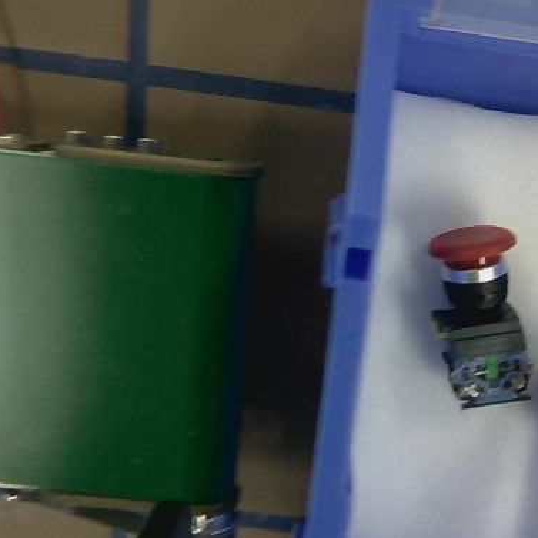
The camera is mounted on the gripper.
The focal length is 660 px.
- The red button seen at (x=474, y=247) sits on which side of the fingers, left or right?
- right
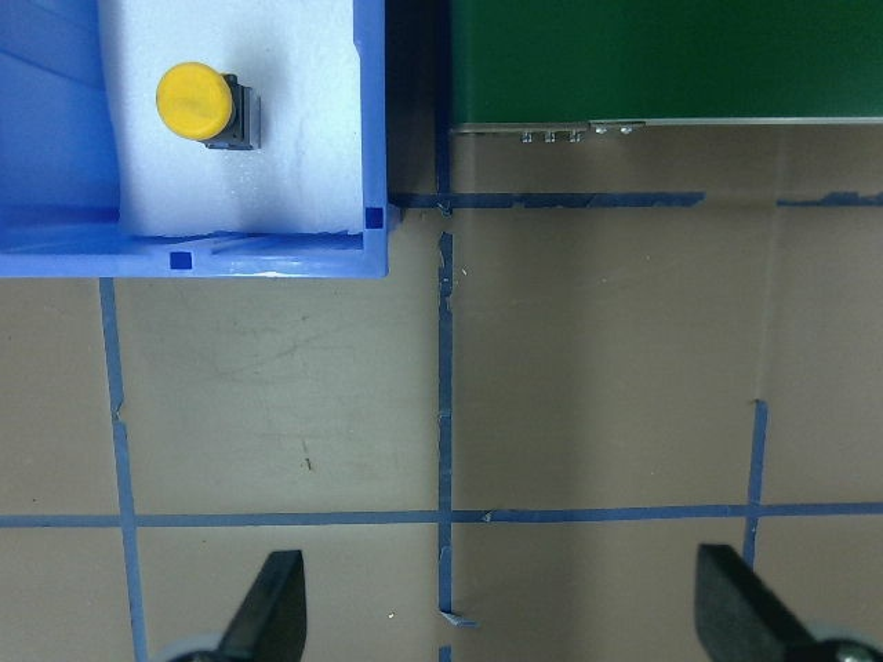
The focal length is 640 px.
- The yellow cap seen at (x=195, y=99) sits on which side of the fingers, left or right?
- left
